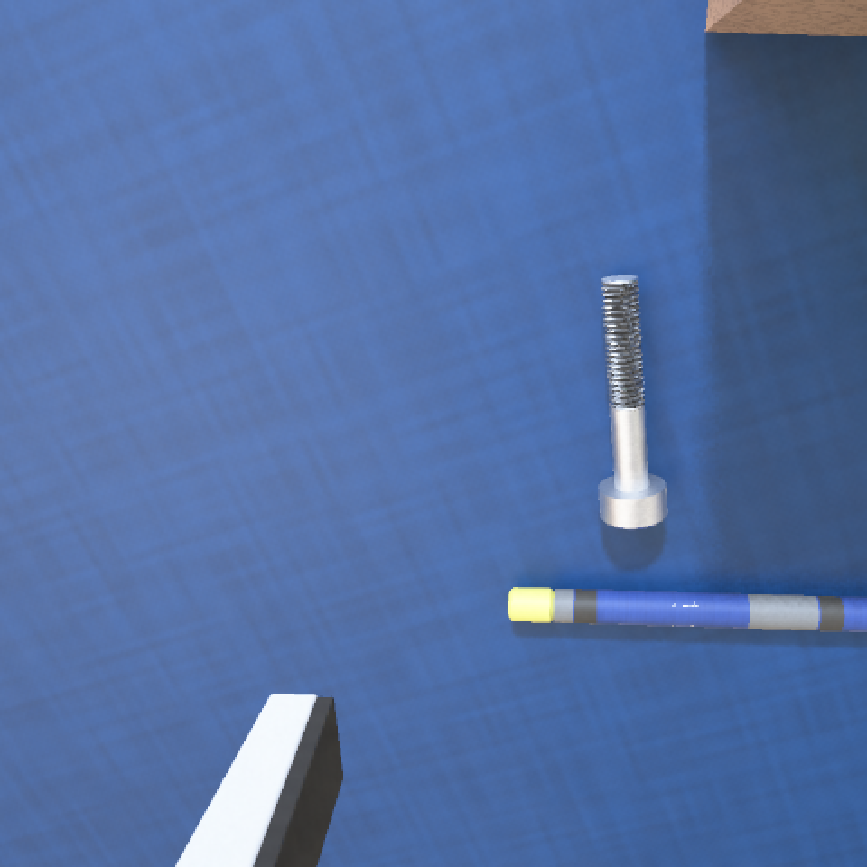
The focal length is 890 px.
TCP to the pen along tool axis: 10.1 centimetres
TCP to the bolt along tool axis: 10.0 centimetres
TCP to point (x=47, y=197) along tool axis: 12.3 centimetres
alignment offset from the gripper's centerline to point (x=47, y=197): 12.2 centimetres left, then 4.0 centimetres up
the pen horizontal side vs hand: right
